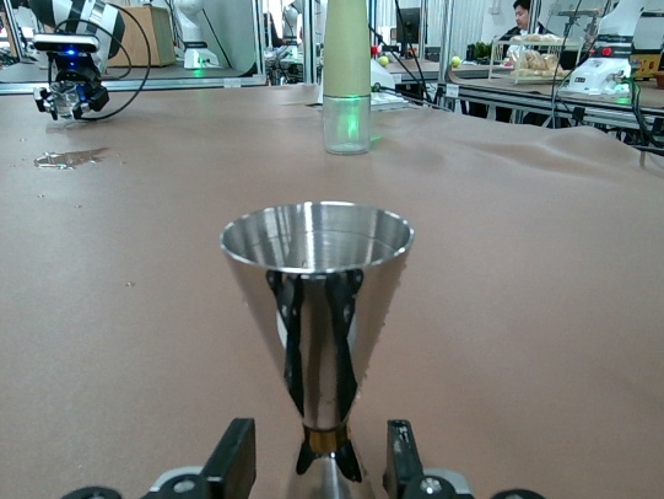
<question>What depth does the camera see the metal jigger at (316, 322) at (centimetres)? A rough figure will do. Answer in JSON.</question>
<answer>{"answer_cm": 12}</answer>
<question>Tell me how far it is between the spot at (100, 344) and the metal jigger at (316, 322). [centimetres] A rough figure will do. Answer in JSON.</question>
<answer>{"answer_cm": 20}</answer>
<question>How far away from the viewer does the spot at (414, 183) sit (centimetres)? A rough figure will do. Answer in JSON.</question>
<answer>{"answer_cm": 57}</answer>
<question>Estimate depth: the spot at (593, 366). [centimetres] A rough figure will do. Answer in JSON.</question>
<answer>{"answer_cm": 24}</answer>
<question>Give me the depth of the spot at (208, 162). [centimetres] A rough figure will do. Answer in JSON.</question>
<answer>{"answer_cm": 68}</answer>
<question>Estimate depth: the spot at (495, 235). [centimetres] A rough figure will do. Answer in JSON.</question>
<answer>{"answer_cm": 42}</answer>
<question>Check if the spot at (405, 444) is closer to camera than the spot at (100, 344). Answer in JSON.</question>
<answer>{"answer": true}</answer>
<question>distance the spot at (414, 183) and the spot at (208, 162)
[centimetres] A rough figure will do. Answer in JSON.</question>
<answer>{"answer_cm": 30}</answer>
